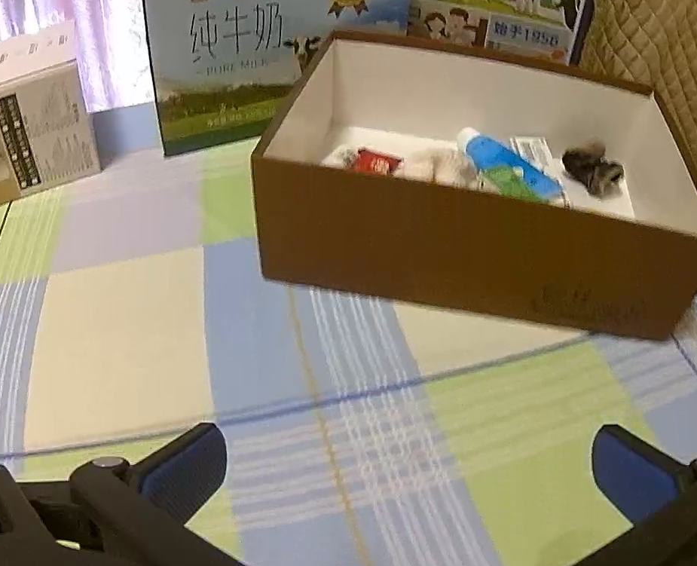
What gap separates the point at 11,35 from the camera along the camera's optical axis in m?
1.16

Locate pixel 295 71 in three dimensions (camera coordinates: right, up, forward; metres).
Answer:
(-0.059, 0.217, 0.553)

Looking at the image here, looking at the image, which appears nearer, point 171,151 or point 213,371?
point 213,371

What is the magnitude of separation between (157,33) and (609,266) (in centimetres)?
43.4

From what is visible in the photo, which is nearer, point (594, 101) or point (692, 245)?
point (692, 245)

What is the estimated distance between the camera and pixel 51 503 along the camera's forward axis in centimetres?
8.3

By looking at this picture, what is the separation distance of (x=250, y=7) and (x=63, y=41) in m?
0.20

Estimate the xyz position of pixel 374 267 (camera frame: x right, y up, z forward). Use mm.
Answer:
(19, 12, 417)

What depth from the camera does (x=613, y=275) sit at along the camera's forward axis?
37.2cm

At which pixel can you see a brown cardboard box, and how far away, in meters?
(485,258), 0.387 meters

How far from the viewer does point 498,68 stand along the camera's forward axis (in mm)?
522

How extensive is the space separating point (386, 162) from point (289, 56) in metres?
0.15

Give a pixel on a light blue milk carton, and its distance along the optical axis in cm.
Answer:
(275, 40), 51.9 cm

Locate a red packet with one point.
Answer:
(377, 162)

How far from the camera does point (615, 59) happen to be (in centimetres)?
69.9

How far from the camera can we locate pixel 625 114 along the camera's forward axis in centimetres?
51.7

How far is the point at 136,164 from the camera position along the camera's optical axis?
55.8 cm

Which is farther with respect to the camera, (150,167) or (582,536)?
(150,167)

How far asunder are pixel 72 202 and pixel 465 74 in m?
0.41

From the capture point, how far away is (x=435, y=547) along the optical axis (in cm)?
30.7

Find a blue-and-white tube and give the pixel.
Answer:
[504,160]

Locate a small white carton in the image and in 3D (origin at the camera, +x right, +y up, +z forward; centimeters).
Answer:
(11, 130), at (-33.1, 14.7, 46.3)
